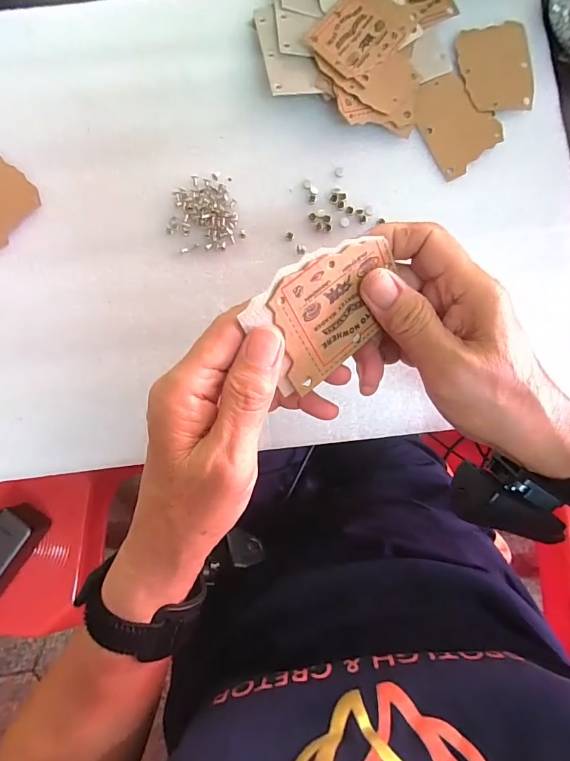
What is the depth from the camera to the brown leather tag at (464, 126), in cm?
30.9
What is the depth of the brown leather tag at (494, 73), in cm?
31.2
